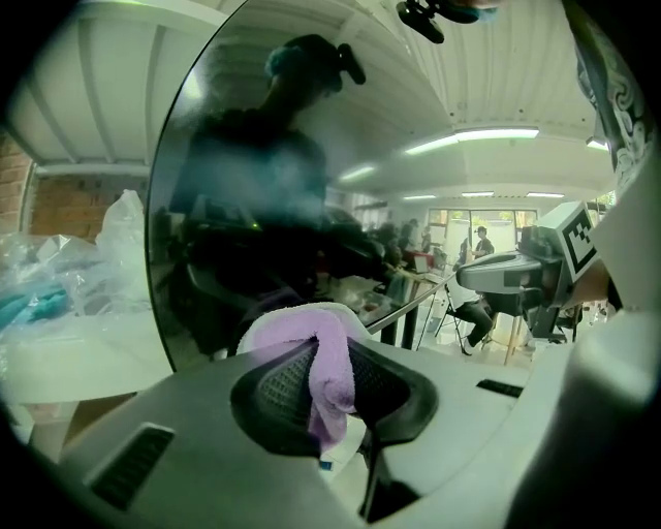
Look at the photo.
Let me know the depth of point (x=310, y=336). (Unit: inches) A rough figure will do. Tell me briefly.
Roughly 4 inches from the viewpoint.
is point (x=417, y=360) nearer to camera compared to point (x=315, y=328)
yes
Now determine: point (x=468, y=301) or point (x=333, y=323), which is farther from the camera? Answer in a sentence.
Point (x=468, y=301), it's more distant.
